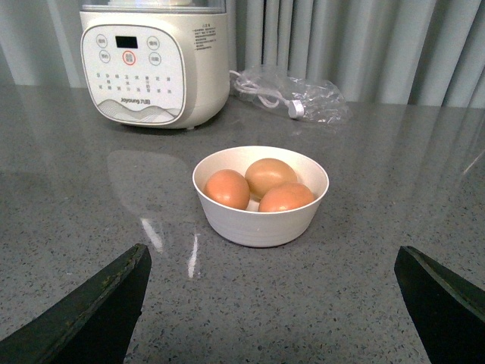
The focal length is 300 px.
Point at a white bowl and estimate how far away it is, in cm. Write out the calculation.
Position in the image: (250, 227)
Endpoints: (198, 196), (323, 196)
Size in pixels = 323 - 198 = 125 px
Real size ~ 10.2 cm
Distance from the camera = focal length * real size / size in pixels = 300 * 10.2 / 125 = 24.5 cm
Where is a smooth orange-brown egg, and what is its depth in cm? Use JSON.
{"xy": [267, 174], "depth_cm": 28.0}
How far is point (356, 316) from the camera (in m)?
0.196
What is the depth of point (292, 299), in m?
0.207
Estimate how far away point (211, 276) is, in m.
0.224
